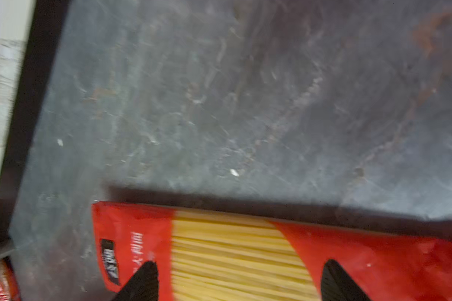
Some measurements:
The Euclidean distance from the gripper fingertips to the long red spaghetti pack at (241,266) is 7 centimeters.
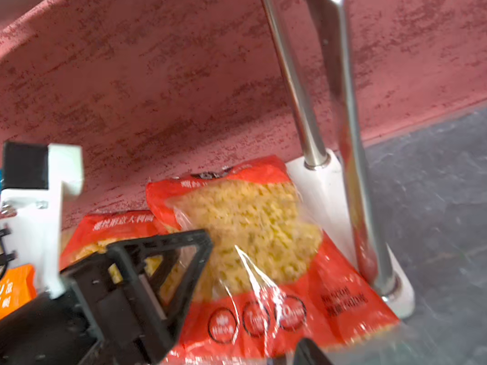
The Euclidean distance from the gripper fingertips to the orange bag at (281,290) is 14 centimeters.
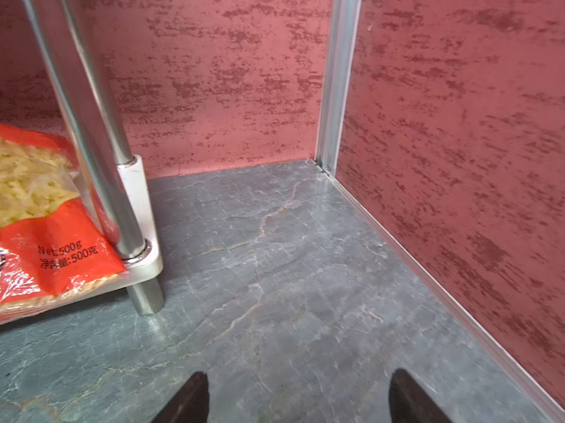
The Euclidean distance from the gripper fingertips to the long red spaghetti pack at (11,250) is 18 centimeters.
